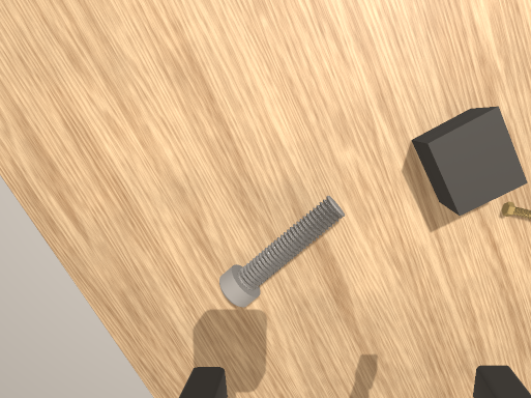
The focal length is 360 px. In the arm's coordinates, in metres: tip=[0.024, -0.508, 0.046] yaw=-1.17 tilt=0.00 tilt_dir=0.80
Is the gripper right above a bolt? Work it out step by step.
Bolt: at (277, 254)
Where the gripper would land: (333, 250)
Error right in the image ≈ -0.033 m
Error up in the image ≈ 0.005 m
Image right, in the arm's axes = (cos(yaw), sin(yaw)) = (cos(-1.17), sin(-1.17)) = (0.390, -0.921)
Image up, in the arm's axes = (-sin(yaw), cos(yaw)) = (0.921, 0.390)
Move = error right × image right + error up × image up = -0.033 × (0.390, -0.921) + 0.005 × (0.921, 0.390) = (-0.008, 0.032) m
Target = tip + move = (0.024, -0.508) + (-0.008, 0.032) = (0.016, -0.476) m
Distance to move = √((-0.008)² + 0.032²) = 0.033 m
Lined up (within 0.02 m)? 0.033 ≥ 0.02, so no
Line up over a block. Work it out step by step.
Block: at (470, 160)
Where the gripper would land: (333, 250)
Error right in the image ≈ 0.067 m
Error up in the image ≈ 0.058 m
Image right, in the arm's axes = (cos(yaw), sin(yaw)) = (cos(-1.17), sin(-1.17)) = (0.390, -0.921)
Image up, in the arm's axes = (-sin(yaw), cos(yaw)) = (0.921, 0.390)
Move = error right × image right + error up × image up = 0.067 × (0.390, -0.921) + 0.058 × (0.921, 0.390) = (0.080, -0.039) m
Target = tip + move = (0.024, -0.508) + (0.080, -0.039) = (0.104, -0.547) m
Distance to move = √(0.080² + (-0.039)²) = 0.089 m
Lined up before moving (within 0.02 m)? 0.089 ≥ 0.02, so no
